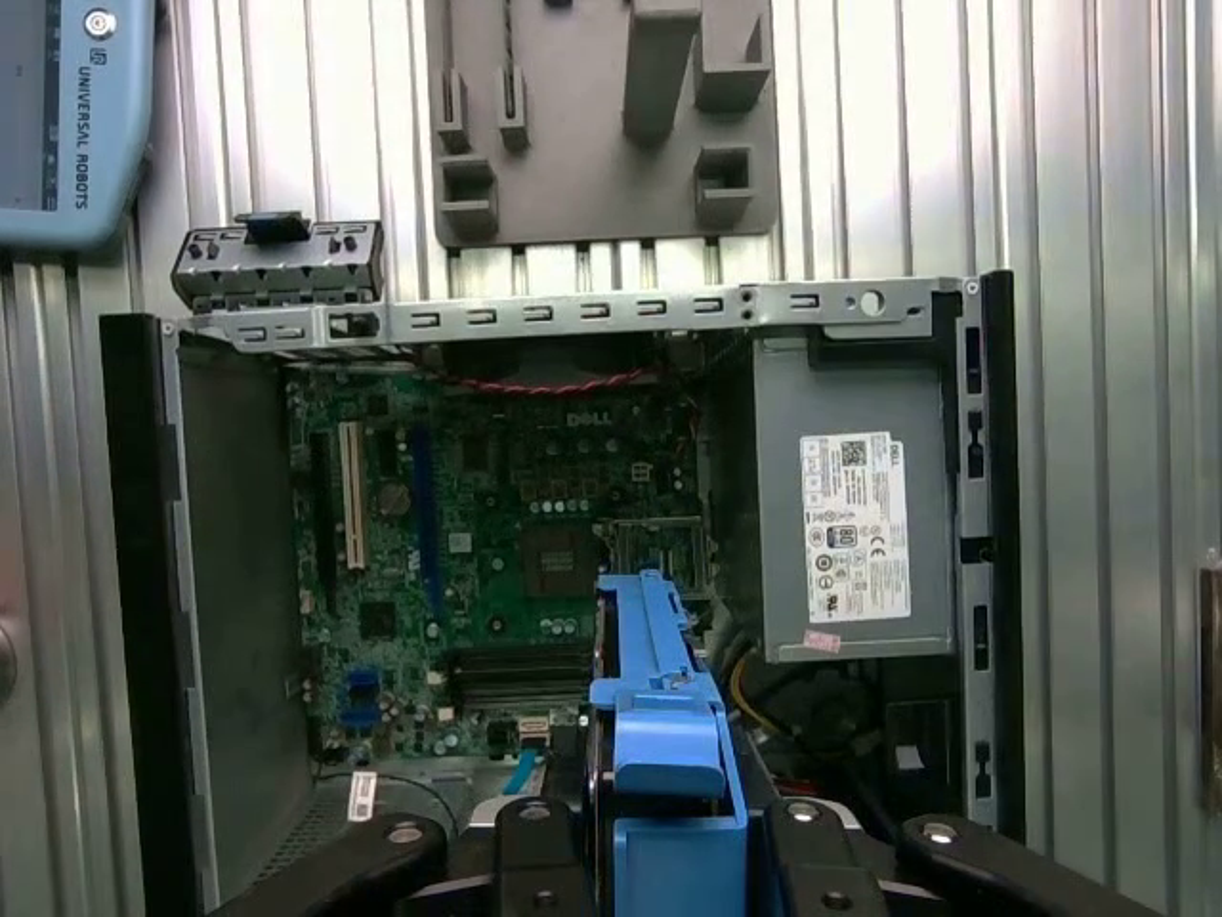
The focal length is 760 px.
Query: Is the white sticker at column 854, row 497 small enough across to fit a 6 cm opening?
Result: Yes
Query: Depth reading at the green motherboard at column 461, row 514, in cm? Leave out the unit.
Result: 45.2
Query: What would a ruler say the white sticker at column 854, row 497 is, lengthwise, in cm? Leave out the unit.
Result: 7.7
Query: how far away is the white sticker at column 854, row 497 from the camera in this shot
[cm] Leave out the unit.
Result: 31.1
